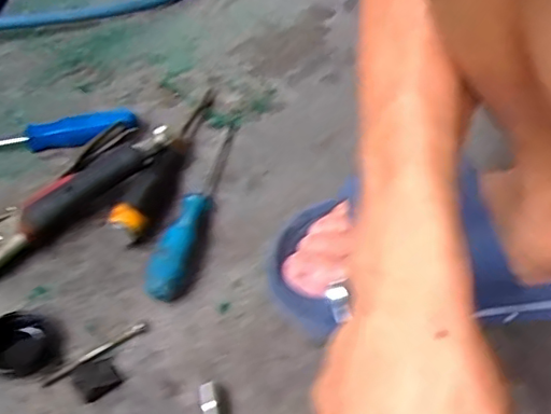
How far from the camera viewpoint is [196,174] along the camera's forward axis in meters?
0.538

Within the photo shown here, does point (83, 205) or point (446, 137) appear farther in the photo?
point (83, 205)

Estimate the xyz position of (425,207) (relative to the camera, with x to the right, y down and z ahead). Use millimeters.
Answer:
(65, 0, 278)

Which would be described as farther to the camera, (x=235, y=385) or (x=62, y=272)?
(x=62, y=272)

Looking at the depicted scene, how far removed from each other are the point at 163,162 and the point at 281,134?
0.115 metres

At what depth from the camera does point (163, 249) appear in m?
0.451

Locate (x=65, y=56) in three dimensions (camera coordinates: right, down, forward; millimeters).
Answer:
(-223, -160, 657)

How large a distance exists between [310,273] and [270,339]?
54 millimetres

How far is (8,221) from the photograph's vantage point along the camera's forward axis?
47.6 centimetres

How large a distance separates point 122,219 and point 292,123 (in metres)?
0.198

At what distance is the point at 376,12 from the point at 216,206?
0.774ft

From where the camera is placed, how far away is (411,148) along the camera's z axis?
0.936ft

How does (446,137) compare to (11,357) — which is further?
(11,357)

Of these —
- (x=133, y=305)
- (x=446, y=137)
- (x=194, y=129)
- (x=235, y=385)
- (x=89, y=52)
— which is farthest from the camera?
(x=89, y=52)

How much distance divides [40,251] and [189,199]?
122mm

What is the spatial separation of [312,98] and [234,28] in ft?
0.475

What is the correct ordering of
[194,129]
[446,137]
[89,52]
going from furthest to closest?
[89,52] > [194,129] > [446,137]

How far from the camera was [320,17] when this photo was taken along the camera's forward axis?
0.718 metres

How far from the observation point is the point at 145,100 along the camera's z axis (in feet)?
2.008

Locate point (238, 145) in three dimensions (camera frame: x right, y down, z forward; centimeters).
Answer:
(-3.3, -5.6, 56.4)

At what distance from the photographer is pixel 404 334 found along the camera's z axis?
273 mm

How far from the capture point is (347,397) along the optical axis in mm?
290

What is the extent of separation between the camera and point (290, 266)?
1.446ft
